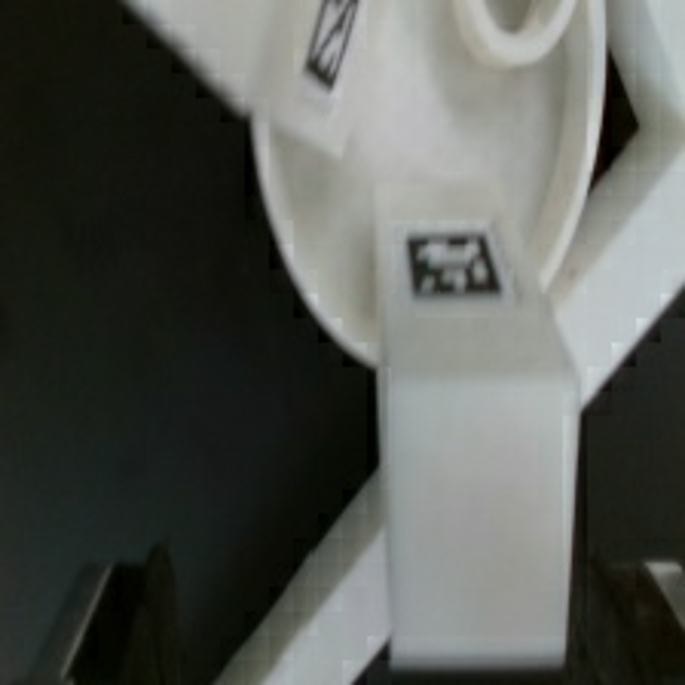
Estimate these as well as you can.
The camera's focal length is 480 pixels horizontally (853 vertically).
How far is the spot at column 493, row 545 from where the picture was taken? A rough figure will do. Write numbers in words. Nine centimetres.
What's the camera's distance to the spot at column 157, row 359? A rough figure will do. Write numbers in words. Nineteen centimetres.
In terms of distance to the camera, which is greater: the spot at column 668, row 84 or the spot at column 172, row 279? The spot at column 172, row 279.
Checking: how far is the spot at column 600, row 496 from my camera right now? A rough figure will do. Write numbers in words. Nineteen centimetres.
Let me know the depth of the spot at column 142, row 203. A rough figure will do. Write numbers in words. Eighteen centimetres.
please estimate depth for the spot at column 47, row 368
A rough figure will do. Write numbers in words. Nineteen centimetres.
